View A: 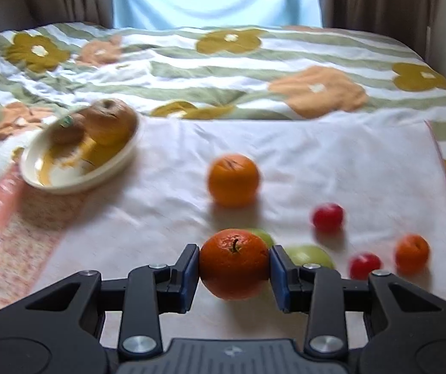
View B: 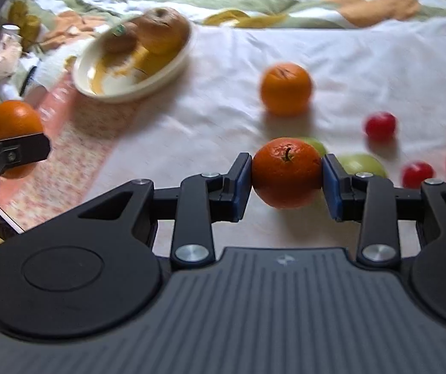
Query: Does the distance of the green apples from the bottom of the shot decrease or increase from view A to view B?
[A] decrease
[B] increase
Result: B
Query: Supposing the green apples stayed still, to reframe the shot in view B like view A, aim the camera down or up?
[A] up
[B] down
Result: A
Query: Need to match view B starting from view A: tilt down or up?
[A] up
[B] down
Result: B
